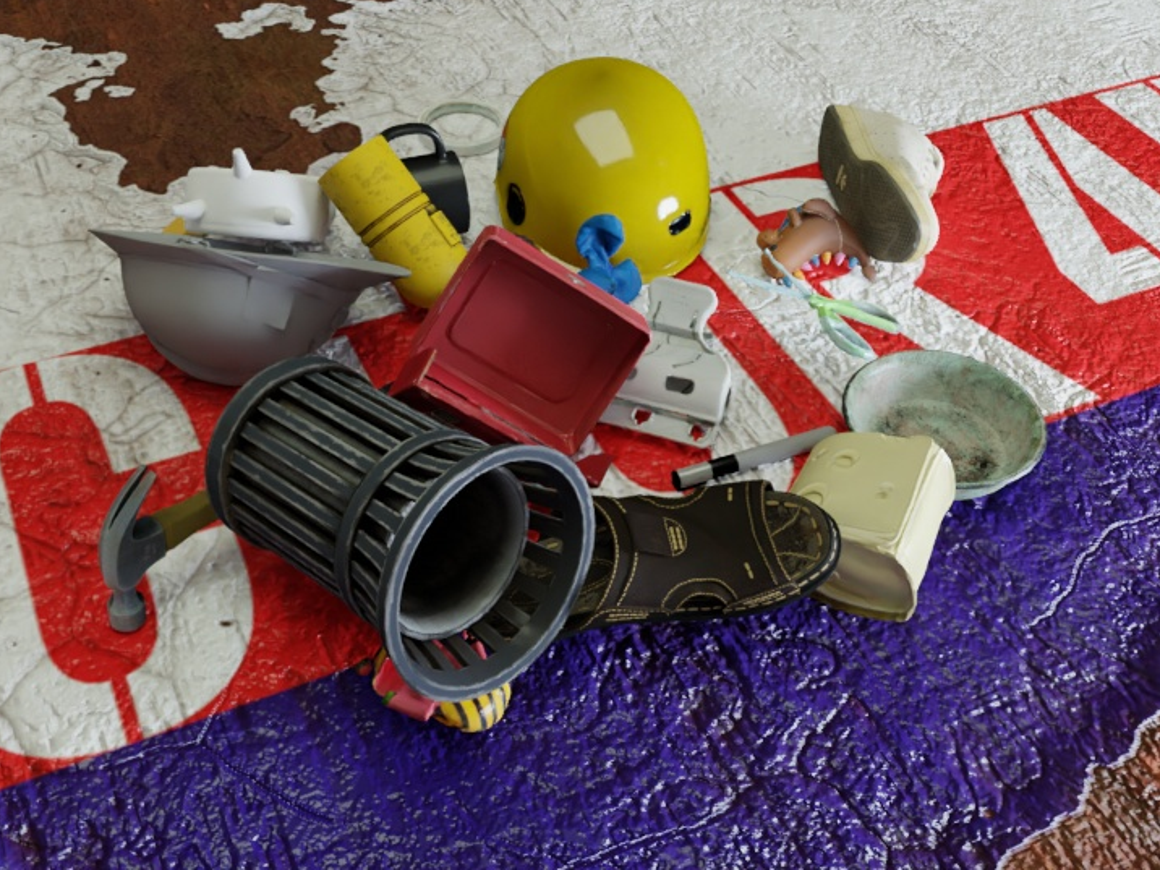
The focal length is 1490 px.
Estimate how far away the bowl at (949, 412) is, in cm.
117.0
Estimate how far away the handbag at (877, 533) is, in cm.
106.7
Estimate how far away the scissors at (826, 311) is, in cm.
126.0
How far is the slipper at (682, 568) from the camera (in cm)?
100.4
